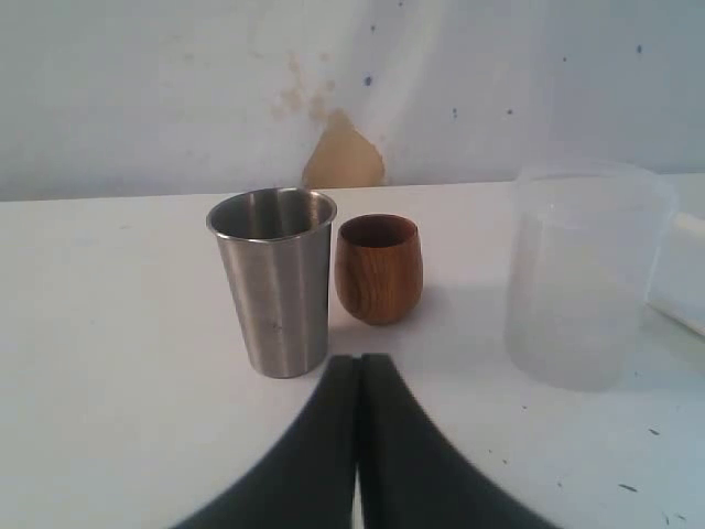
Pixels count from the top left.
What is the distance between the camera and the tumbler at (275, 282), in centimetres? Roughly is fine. Roughly 35 cm
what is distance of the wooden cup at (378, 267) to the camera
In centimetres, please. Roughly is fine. Roughly 43 cm
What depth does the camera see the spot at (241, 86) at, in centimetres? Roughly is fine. Roughly 69 cm
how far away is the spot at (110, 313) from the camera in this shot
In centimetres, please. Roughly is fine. Roughly 49 cm
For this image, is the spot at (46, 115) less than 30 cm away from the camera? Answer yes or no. No
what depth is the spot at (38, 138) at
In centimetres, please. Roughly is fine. Roughly 71 cm
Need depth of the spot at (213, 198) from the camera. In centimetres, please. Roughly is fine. Roughly 72 cm
